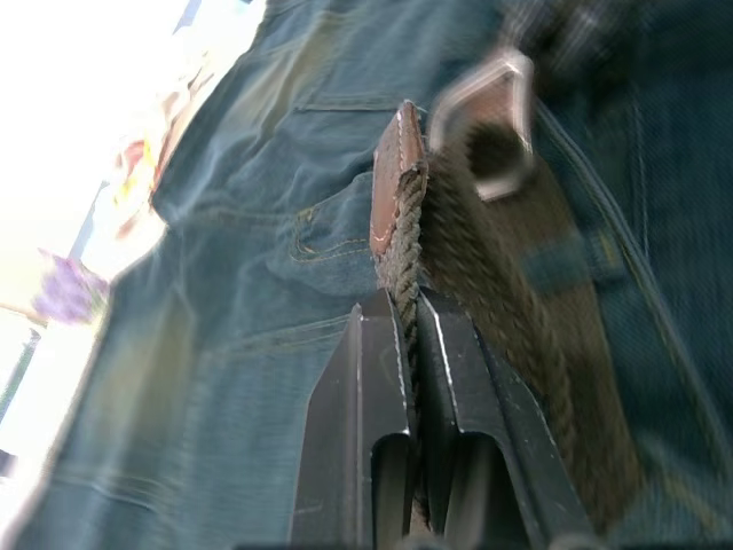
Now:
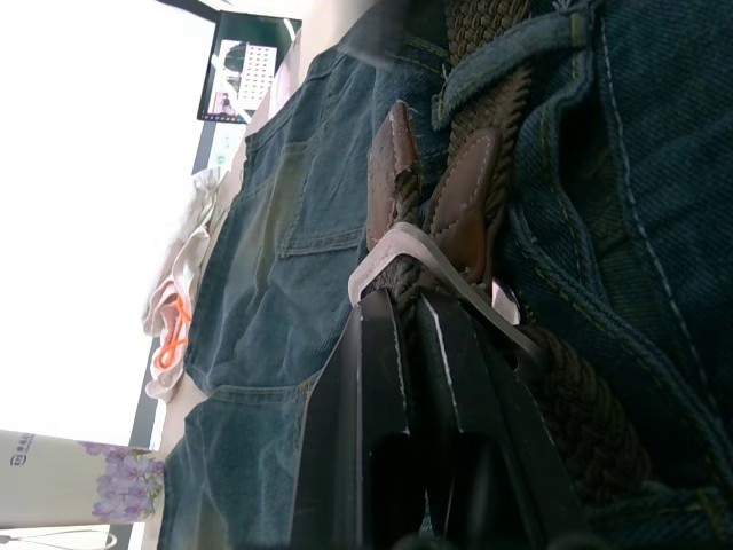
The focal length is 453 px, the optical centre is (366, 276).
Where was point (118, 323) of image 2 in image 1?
[63, 153]
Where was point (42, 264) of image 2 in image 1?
out of view
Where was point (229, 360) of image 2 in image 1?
[220, 189]
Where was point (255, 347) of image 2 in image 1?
[256, 179]
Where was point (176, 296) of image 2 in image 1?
[144, 143]
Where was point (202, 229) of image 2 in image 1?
[183, 86]
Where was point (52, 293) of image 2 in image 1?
out of view
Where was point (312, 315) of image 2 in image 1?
[330, 154]
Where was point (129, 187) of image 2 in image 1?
[104, 16]
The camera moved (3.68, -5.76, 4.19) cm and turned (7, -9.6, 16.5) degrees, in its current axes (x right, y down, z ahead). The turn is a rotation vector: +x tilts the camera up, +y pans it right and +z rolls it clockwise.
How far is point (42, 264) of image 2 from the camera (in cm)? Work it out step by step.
Same point in image 1: out of view, so can't triangulate
Estimated depth ≈ 76.4 cm
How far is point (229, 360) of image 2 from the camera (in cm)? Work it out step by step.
Same point in image 1: (220, 189)
Lens distortion: small
Corrected for the turn = (220, 189) rotated by (-7, 9.6, -16.5) degrees = (291, 279)
Parallax in y = 279 - 360 = -81 px
Pixels from centre = 279 - 276 = 3 px
Depth = (focal length × move down - pixels from centre × move ahead) / parallax = (453 × (-5.76) - 3 × 4.19) / (-81) = (-2609.28 - 12.57) / (-81) = -2621.85 / (-81) = 32.4 cm
